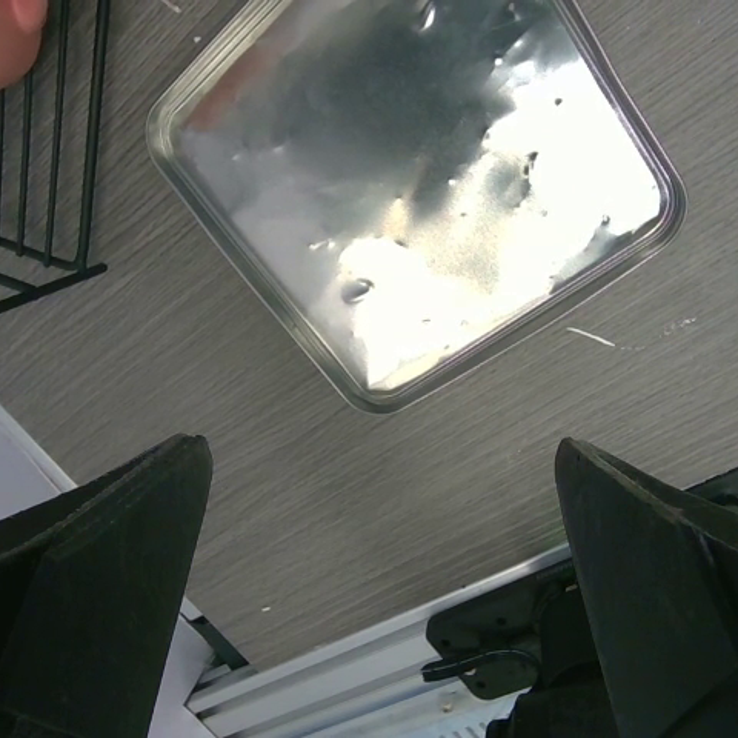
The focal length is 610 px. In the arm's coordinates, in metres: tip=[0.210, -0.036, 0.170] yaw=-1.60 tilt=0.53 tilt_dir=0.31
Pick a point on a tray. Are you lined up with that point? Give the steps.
Tray: at (426, 176)
Going straight down, the gripper lands at: (446, 291)
Gap right in the picture ≈ -0.011 m
Gap up in the picture ≈ 0.054 m
Picture right, in the arm's axes = (cos(yaw), sin(yaw)) = (cos(-1.60), sin(-1.60)) = (-0.029, -1.000)
Picture up, in the arm's axes = (-sin(yaw), cos(yaw)) = (1.000, -0.029)
Move = gap right × picture right + gap up × picture up = -0.011 × (-0.029, -1.000) + 0.054 × (1.000, -0.029) = (0.054, 0.009) m
Goal = tip + move = (0.210, -0.036) + (0.054, 0.009) = (0.264, -0.027) m
Length of the move = √(0.054² + 0.009²) = 0.055 m
Lined up (within 0.02 m)? 0.055 ≥ 0.02, so no
